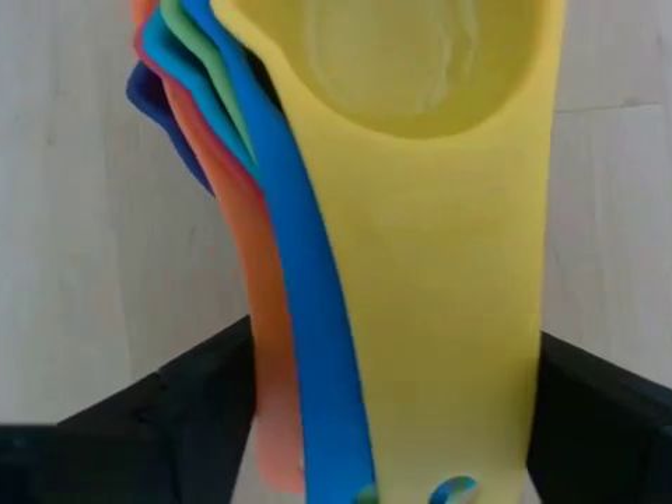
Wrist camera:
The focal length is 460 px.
Q: The surface at x=207, y=284 is how far from the camera?
A: 14.3cm
Q: What depth does the camera see the fanned handles at x=410, y=322 at? Don't guess: give n/a if it isn't shown.
A: 8.0cm
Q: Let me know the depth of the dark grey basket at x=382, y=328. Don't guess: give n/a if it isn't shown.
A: n/a
